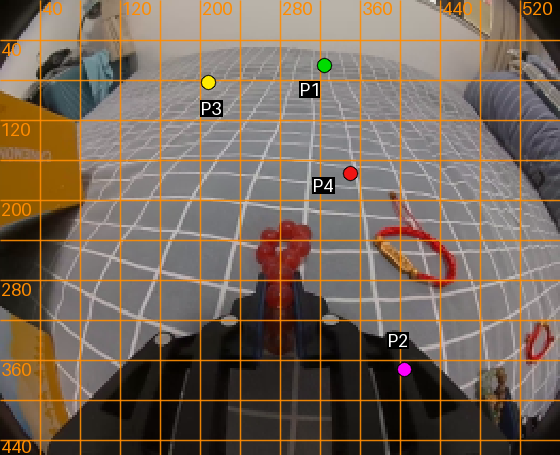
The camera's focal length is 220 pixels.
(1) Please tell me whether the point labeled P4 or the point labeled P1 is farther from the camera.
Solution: point labeled P1
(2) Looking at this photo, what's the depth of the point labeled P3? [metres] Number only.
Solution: 0.481
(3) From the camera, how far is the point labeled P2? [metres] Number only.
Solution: 0.046
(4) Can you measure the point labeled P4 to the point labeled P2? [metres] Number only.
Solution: 0.197
